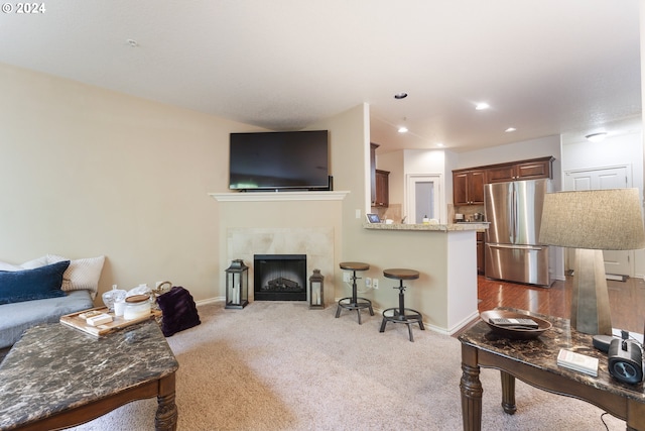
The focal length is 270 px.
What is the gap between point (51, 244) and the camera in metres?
2.69

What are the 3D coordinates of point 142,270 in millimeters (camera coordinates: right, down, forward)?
(-2157, 652, 3189)

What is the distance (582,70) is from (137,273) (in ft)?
17.2

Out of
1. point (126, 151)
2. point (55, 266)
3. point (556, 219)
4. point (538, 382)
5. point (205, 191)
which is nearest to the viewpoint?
point (538, 382)

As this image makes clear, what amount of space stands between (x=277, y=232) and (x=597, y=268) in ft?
10.5

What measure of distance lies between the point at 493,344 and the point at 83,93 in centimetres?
417

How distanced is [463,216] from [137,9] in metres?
6.18

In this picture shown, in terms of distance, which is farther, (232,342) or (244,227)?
(244,227)

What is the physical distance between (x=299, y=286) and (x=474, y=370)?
109 inches

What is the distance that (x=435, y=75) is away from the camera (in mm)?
2742

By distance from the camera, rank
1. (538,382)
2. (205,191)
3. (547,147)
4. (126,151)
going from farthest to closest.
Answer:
(547,147) → (205,191) → (126,151) → (538,382)

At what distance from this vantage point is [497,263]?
4902mm

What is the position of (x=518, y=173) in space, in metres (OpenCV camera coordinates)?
(3.72, -0.80, 5.04)

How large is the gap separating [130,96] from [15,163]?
4.16 feet

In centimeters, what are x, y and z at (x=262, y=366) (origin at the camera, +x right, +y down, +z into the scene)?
(-46, 117, 205)

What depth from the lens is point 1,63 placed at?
248 centimetres

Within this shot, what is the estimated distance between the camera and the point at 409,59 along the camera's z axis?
2.47m

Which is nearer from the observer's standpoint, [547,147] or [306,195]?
[306,195]

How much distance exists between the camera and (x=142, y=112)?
3.21m

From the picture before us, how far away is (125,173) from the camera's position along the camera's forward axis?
310 cm

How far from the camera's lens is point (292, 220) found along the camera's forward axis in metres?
3.79

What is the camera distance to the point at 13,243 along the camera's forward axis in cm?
252

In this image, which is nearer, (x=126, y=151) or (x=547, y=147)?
(x=126, y=151)
